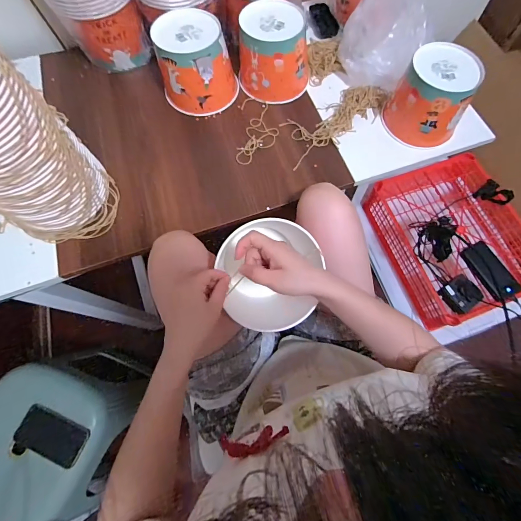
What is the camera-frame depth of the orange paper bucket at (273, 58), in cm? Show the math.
Edges: (273, 0), (273, 104)
Actual size across the line of sight ≈ 22.4 cm
Size in the image = 104 − 0 = 104 px
Focal length ≈ 300 px
Distance from the camera = focal length × actual size ÷ size in the image = 300 × 22.4 ÷ 104 = 64.6 cm
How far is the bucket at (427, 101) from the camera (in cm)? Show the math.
Edges: (460, 45), (405, 144)
Actual size across the line of sight ≈ 22.5 cm
Size in the image = √((460 − 405)² + (144 − 45)²) = 113 px
Distance from the camera = focal length × actual size ÷ size in the image = 300 × 22.5 ÷ 113 = 59.7 cm
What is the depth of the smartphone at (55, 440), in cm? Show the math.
Edges: (19, 425), (78, 456)
Actual size across the line of sight ≈ 14.4 cm
Size in the image = √((78 − 19)² + (456 − 425)²) = 67 px
Distance from the camera = focal length × actual size ÷ size in the image = 300 × 14.4 ÷ 67 = 64.5 cm
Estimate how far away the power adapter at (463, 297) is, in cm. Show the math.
Edges: (446, 281), (470, 311)
Actual size across the line of sight ≈ 9.5 cm
Size in the image = √((470 − 446)² + (311 − 281)²) = 38 px
Distance from the camera = focal length × actual size ÷ size in the image = 300 × 9.5 ÷ 38 = 75.0 cm
